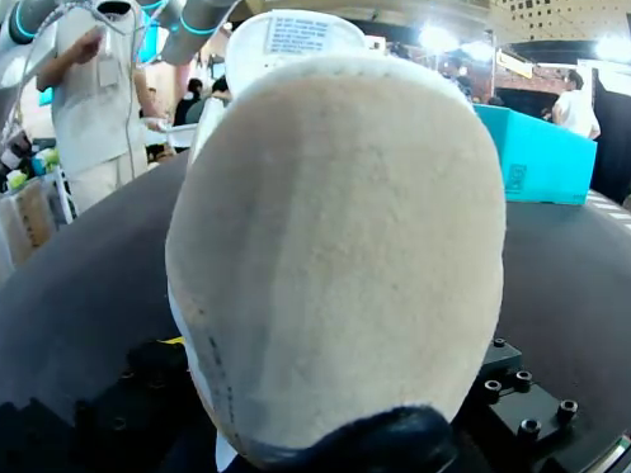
Q1. What's the length of the vector from pixel (x=410, y=126) to pixel (x=500, y=86) in inches? Digits only.
A1. 239.6

Q2. Judging from the image, how far is pixel (x=250, y=228) from pixel (x=464, y=47) in inches? Digits only.
A2. 256.6

Q3. How long would a straight line from pixel (x=518, y=70) to pixel (x=324, y=223) be in inches? Digits only.
A3. 247.8

Q4. How much greater is the camera distance to pixel (x=464, y=47) than to pixel (x=306, y=341) in inches? Digits only.
A4. 156.5

Q5. Of pixel (x=500, y=86) and pixel (x=410, y=126), which lies nearer to the camera?
A5. pixel (x=410, y=126)

Q6. Is it pixel (x=518, y=70) or pixel (x=250, y=228) that's farther from the camera?
A6. pixel (x=518, y=70)

